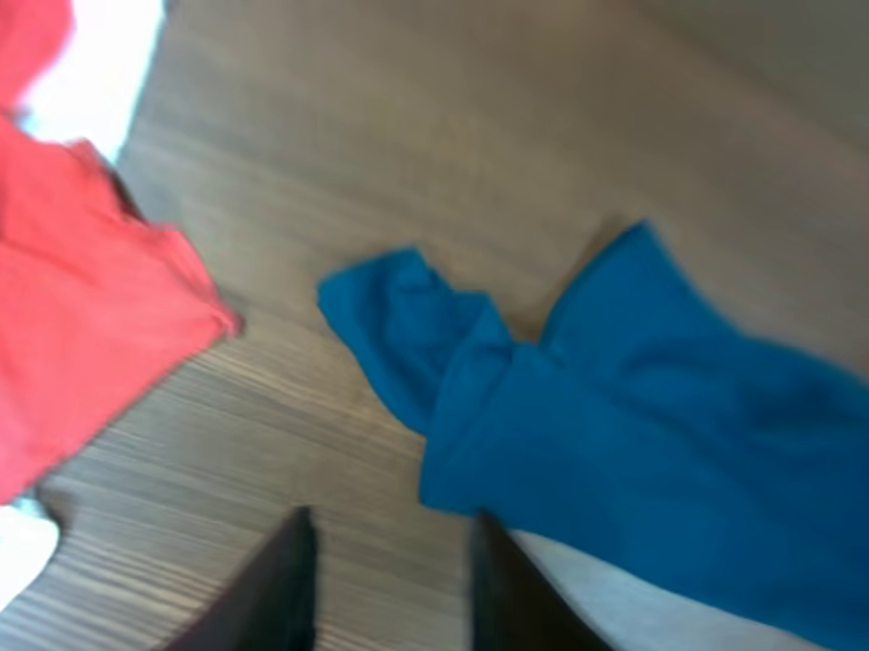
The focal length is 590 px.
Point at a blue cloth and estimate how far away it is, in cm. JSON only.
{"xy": [663, 442], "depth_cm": 41.2}
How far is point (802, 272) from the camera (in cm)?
48.6
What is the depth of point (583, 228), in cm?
44.1
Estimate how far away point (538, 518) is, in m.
0.406
